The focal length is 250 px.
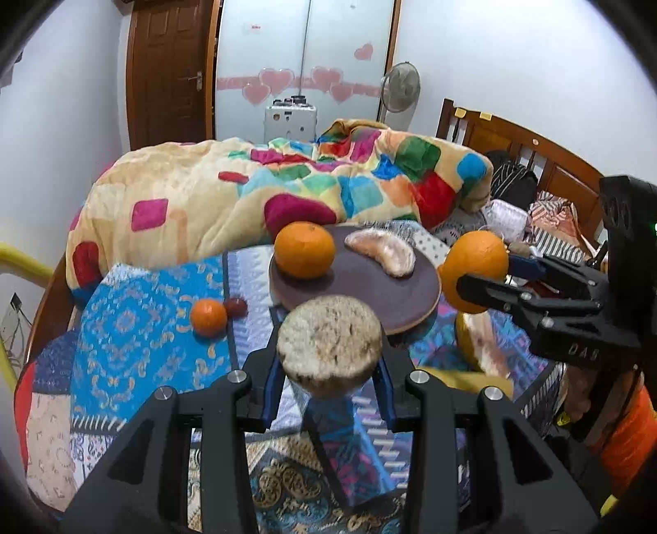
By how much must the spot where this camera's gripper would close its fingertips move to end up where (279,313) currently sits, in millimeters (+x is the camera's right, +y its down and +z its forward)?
(-50, 13, 114)

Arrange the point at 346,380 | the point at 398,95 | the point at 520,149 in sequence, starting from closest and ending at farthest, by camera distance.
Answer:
the point at 346,380, the point at 520,149, the point at 398,95

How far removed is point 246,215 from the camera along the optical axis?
0.458 meters

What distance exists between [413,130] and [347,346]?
2112 mm

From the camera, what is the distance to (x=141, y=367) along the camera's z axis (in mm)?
173

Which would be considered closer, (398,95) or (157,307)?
(157,307)

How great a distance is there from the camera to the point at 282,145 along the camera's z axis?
38.39 inches

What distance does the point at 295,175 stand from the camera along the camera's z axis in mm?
659

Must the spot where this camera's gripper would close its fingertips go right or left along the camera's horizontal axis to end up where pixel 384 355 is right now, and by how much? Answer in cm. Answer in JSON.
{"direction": "right", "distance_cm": 2.1}

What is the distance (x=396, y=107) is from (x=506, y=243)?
1.332 meters

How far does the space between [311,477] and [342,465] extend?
0.024m

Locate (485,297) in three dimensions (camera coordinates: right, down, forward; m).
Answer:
(0.094, 0.020, 0.131)

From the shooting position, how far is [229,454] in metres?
0.045

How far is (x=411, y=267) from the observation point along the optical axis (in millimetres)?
293

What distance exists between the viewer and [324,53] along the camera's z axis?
1.507m

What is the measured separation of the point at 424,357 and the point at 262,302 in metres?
0.172

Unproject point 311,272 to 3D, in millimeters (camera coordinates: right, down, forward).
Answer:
(-19, 8, 263)

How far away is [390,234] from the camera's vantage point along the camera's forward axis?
32.5 centimetres

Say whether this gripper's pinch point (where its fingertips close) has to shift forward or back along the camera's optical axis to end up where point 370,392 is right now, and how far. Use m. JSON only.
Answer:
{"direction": "forward", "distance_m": 0.055}

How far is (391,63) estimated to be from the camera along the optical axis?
1685mm

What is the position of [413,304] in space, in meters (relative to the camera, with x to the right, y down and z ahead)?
(0.089, 0.042, 0.255)

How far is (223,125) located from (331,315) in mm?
2070

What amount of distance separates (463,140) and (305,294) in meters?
1.613

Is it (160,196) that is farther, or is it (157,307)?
(160,196)

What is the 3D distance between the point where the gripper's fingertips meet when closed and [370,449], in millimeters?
104

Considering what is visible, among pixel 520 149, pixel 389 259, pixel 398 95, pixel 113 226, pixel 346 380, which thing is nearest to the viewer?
pixel 346 380

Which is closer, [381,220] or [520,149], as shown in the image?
[381,220]
